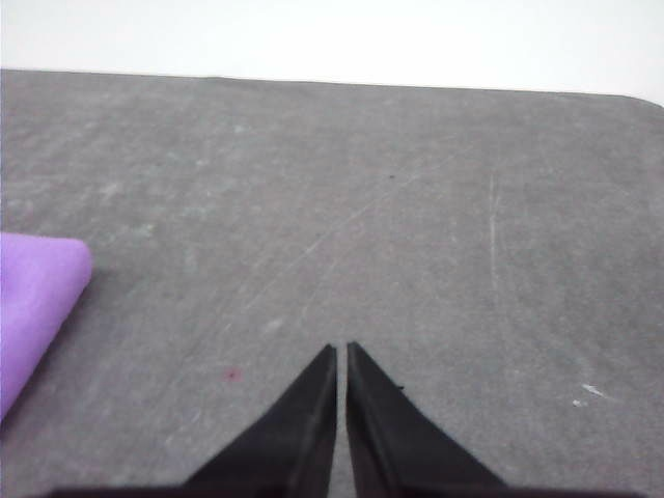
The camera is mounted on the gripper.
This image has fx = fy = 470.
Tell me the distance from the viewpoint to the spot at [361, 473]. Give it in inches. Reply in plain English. The camera is separated from the spot at [361, 473] by 3.7 inches.
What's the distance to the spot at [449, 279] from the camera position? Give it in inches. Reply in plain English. Looking through the camera, the spot at [449, 279] is about 12.8 inches away.
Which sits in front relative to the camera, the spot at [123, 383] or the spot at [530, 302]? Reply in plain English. For the spot at [123, 383] versus the spot at [530, 302], closer to the camera is the spot at [123, 383].
